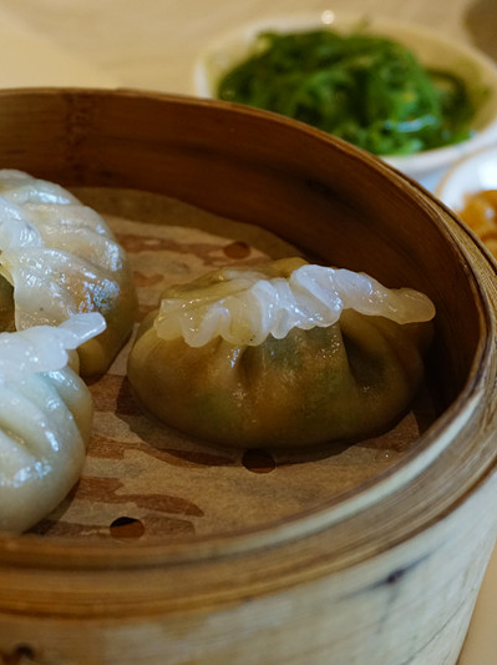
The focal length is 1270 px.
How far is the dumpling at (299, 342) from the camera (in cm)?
25.5
